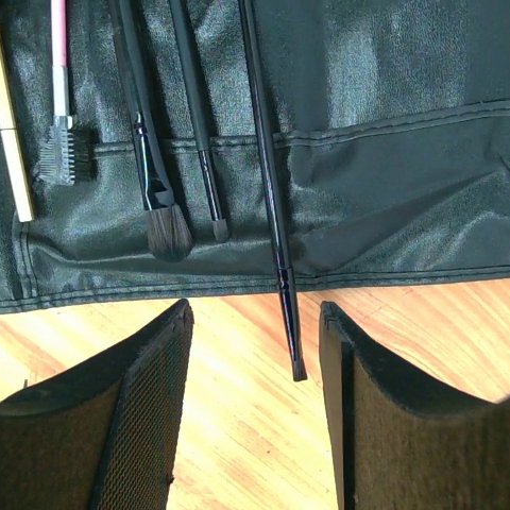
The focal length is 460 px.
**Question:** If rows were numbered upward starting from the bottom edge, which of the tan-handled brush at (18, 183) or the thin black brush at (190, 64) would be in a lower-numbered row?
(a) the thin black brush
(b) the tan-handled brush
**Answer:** b

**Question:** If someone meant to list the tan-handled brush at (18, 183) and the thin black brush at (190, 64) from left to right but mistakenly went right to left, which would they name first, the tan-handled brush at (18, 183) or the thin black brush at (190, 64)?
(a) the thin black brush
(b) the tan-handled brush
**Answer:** a

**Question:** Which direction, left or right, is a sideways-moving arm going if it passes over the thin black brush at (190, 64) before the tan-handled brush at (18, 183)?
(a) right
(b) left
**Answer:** b

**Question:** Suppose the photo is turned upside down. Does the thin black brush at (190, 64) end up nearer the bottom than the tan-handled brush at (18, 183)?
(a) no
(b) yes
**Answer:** b

